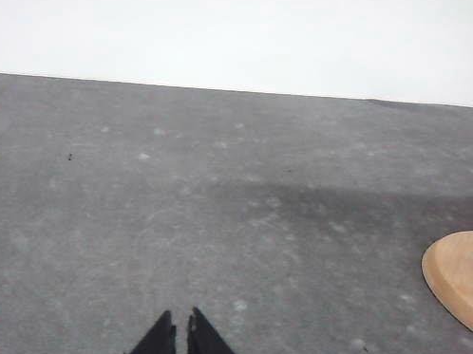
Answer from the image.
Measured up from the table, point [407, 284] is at 0 mm.
